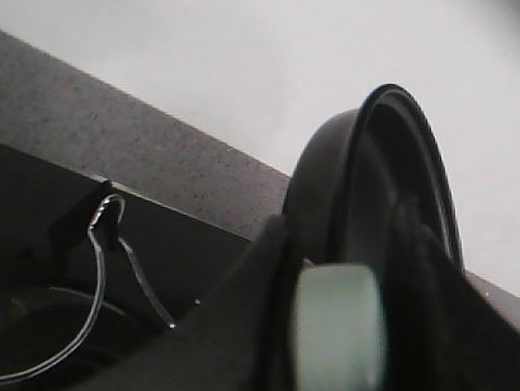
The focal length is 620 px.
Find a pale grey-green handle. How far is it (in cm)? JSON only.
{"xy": [334, 348], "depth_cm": 8.5}
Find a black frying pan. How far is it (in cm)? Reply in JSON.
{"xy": [391, 177], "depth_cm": 25.2}
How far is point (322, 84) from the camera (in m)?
0.531
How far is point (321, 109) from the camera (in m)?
0.552
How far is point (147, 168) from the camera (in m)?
0.454
